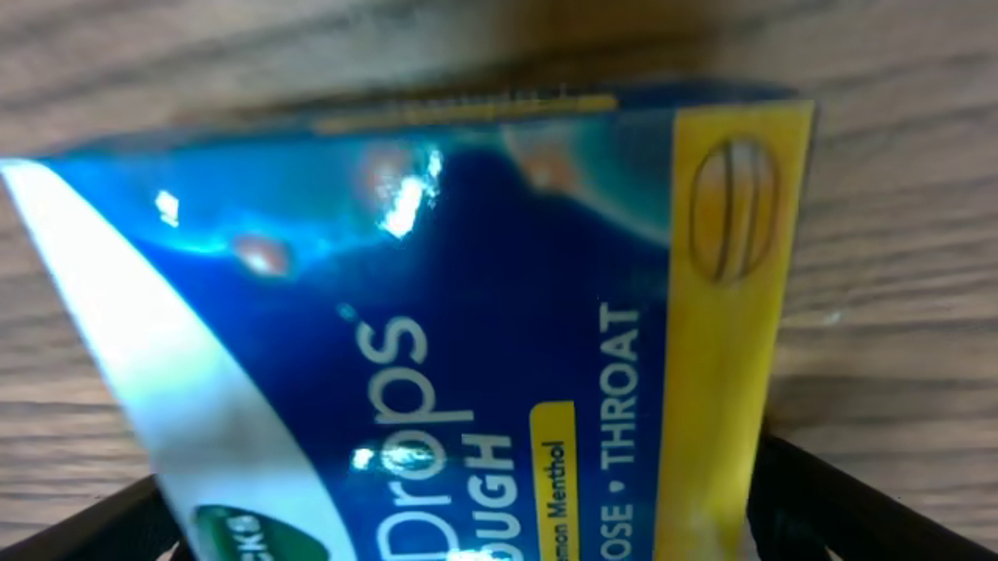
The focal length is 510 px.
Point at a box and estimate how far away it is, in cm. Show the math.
Location: (470, 296)
Edges: (77, 323), (777, 323)
Apparent size = 777 - 77 = 700 px
Physical size ~ 8.0 cm
Distance = focal length * physical size / apparent size = 510 * 8.0 / 700 = 5.8 cm
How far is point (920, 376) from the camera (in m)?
0.088
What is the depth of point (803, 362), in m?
0.088
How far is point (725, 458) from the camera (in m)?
0.062
